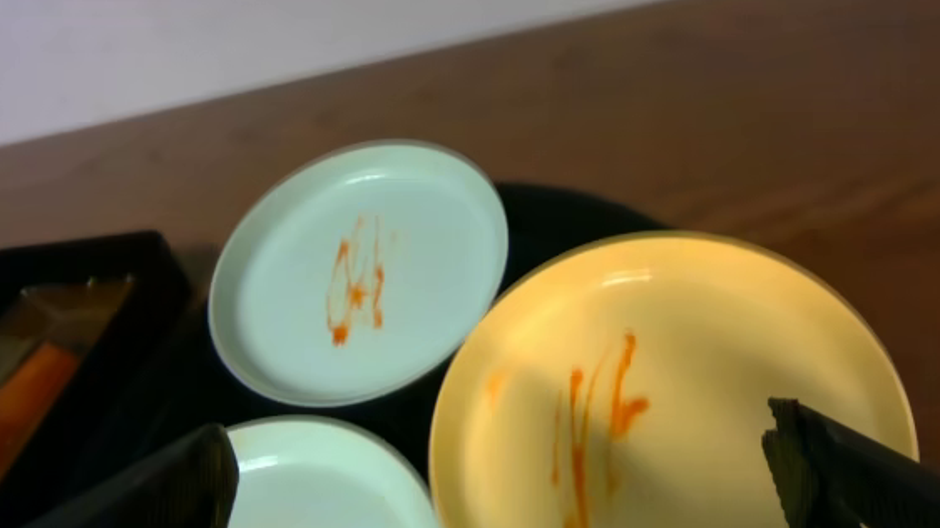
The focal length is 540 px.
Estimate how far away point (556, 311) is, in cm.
27.7
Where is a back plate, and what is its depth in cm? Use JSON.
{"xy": [358, 276], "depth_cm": 33.2}
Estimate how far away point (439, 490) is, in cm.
22.4
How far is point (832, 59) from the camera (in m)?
0.397
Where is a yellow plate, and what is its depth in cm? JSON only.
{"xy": [676, 398], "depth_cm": 24.1}
